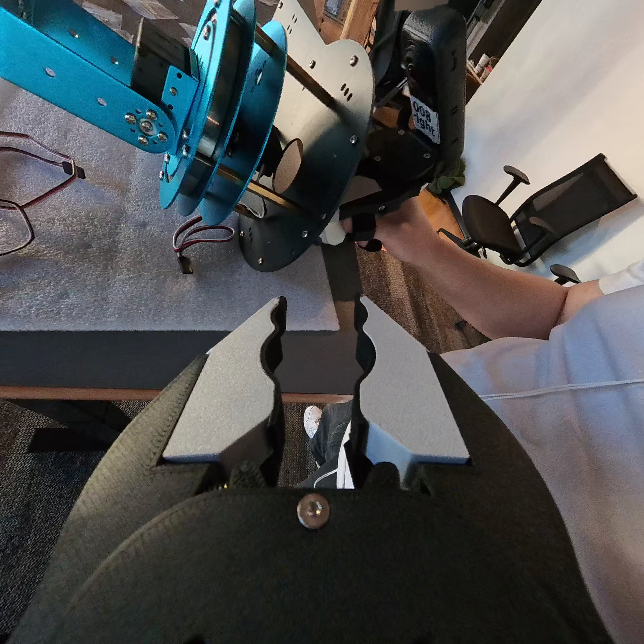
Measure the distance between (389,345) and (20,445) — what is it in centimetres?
132.6

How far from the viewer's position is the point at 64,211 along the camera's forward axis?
0.198 meters

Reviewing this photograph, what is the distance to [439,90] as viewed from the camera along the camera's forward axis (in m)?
0.190

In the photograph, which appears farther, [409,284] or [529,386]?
[409,284]

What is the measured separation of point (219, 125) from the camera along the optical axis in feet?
0.435

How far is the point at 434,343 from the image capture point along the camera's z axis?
1.806m

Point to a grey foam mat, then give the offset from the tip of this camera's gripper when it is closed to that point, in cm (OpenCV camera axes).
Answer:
(104, 271), offset (-15.1, -2.1, 3.6)

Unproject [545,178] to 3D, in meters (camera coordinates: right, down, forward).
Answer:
(1.695, -1.087, 2.049)

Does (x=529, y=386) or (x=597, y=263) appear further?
(x=597, y=263)

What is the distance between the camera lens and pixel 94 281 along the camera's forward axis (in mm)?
183

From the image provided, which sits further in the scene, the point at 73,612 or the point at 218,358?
the point at 218,358

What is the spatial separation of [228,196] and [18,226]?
14.9 centimetres

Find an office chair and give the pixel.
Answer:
(543,216)

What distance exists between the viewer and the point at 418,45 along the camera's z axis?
17.7 cm

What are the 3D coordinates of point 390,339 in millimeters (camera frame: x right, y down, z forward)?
(25, 7, 100)

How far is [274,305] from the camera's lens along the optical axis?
0.400 ft

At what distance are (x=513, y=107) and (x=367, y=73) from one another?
323.8 cm

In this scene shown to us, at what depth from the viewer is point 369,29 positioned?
2.233 metres

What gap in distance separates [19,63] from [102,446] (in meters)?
1.160
